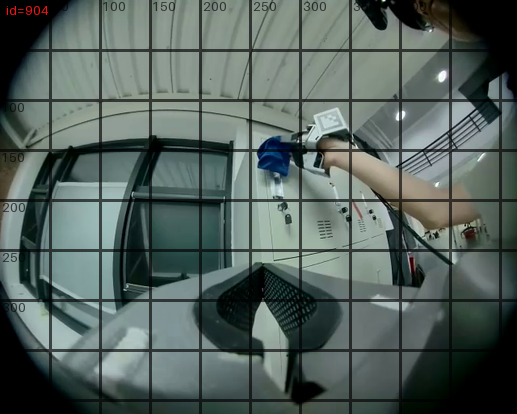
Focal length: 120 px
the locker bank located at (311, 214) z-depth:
377 mm
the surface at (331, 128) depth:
224 mm
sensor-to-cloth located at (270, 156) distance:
316 mm
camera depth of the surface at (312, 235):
349 mm
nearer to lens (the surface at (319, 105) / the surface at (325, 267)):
the surface at (325, 267)
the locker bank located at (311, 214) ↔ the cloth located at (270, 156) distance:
221 mm
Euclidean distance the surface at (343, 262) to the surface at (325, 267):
100 mm
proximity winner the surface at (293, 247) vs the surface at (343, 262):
the surface at (293, 247)
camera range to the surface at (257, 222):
314 mm
